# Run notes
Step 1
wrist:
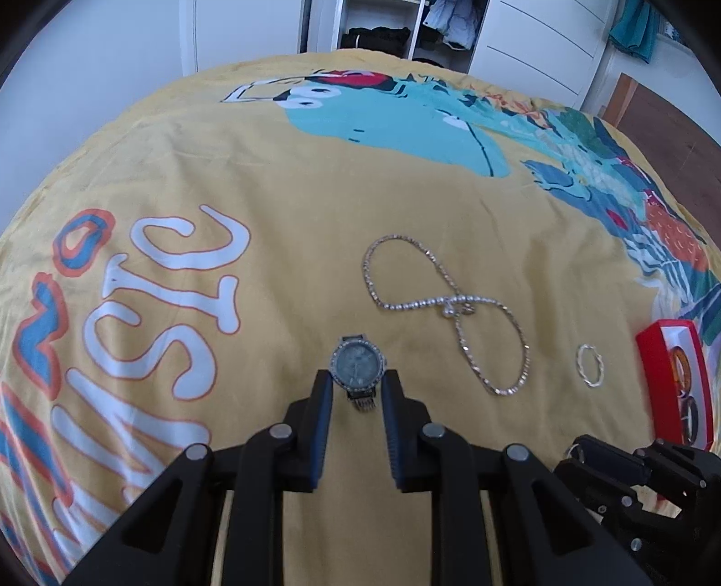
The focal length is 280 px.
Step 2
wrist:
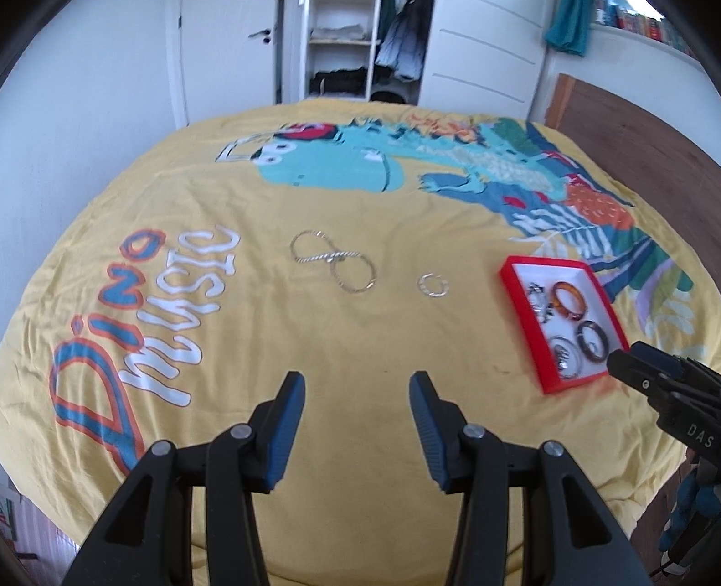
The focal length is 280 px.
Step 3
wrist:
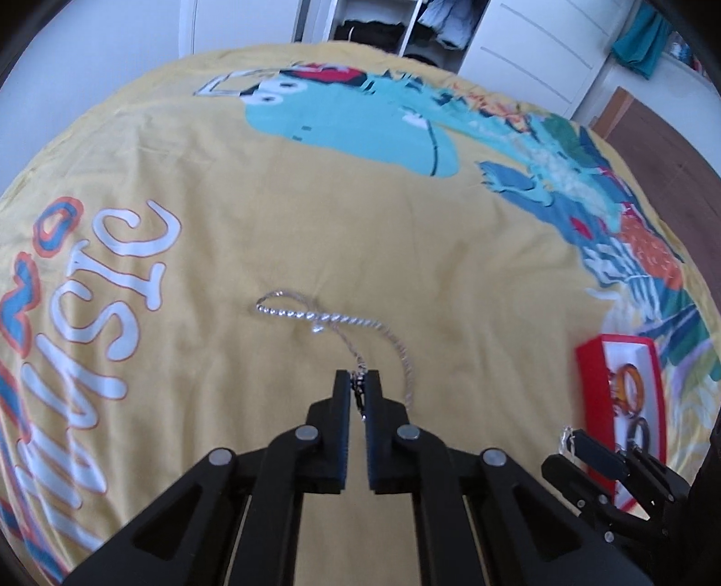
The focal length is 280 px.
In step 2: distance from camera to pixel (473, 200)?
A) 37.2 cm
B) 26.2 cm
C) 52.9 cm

C)

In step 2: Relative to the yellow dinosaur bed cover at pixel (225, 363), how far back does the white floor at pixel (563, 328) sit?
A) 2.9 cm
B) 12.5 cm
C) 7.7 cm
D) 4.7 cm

C)

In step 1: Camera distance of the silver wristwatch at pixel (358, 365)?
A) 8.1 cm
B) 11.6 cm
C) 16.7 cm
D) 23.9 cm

B)

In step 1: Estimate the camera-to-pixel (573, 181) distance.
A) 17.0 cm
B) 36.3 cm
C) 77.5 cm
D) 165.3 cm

B)

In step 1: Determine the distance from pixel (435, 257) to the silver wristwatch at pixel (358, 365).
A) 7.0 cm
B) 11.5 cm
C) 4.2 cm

B)

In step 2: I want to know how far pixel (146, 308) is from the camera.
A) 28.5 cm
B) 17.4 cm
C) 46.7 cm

A)

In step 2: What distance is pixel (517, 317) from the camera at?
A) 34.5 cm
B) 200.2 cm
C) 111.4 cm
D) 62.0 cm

A)

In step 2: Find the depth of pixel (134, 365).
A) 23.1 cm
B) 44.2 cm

A)

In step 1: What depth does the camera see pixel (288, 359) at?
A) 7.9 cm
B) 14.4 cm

B)

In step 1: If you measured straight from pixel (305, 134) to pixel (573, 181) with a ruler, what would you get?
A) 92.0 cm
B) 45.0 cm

B)

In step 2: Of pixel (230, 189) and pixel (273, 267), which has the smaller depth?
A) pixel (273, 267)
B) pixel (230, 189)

A)

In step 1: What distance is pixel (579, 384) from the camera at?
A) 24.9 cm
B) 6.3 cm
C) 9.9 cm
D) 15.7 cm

D)

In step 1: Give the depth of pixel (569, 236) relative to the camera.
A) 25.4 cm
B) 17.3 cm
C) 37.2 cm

A)

